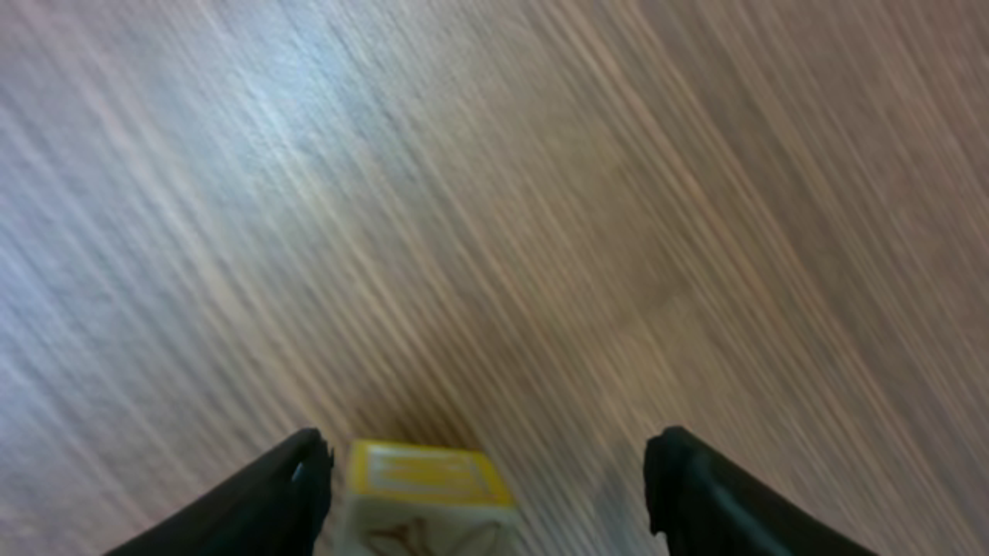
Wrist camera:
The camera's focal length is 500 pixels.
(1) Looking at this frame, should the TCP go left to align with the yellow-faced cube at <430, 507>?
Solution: Yep
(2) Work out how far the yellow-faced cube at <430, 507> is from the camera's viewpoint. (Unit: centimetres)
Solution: 8.5 centimetres
